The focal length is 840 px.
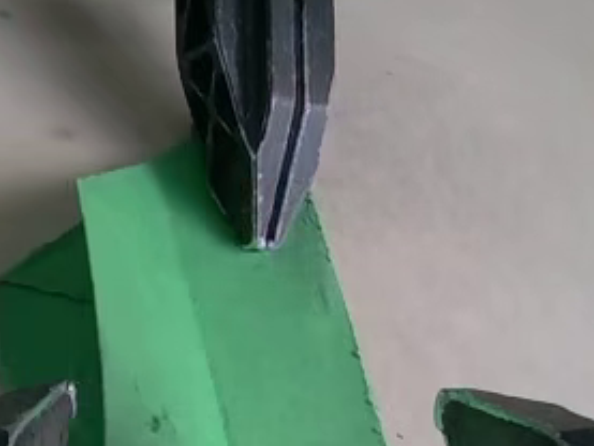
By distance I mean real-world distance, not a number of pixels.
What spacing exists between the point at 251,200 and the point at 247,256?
12 millimetres

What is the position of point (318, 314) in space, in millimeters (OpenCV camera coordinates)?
(4, 18, 164)

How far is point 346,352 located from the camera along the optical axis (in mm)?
161

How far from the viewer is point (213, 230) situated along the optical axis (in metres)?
0.167

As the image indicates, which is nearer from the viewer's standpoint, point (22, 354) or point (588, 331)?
point (22, 354)

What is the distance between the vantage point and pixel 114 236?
0.146m

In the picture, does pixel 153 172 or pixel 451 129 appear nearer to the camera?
pixel 153 172

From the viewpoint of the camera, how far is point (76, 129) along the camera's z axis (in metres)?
0.169

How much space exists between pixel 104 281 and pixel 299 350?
41 millimetres

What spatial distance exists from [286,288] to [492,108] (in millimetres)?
111

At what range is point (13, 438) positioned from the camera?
0.246 ft

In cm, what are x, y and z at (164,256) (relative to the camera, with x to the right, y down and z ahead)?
(-2.5, 0.6, 15.6)

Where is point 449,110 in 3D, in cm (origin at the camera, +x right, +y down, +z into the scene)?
(4.1, -3.0, 24.1)

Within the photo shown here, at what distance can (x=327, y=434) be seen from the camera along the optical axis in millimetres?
148

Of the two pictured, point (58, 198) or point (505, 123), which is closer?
point (58, 198)

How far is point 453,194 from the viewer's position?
0.727 feet

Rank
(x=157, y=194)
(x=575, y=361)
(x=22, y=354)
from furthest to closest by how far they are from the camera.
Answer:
(x=575, y=361)
(x=157, y=194)
(x=22, y=354)

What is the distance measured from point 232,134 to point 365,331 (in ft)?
0.165

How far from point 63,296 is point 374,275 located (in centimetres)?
7.7

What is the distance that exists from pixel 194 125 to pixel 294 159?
27mm

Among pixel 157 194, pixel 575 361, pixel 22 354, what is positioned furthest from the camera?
pixel 575 361

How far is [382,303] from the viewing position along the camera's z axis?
0.611 ft

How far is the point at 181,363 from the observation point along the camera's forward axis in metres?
0.143
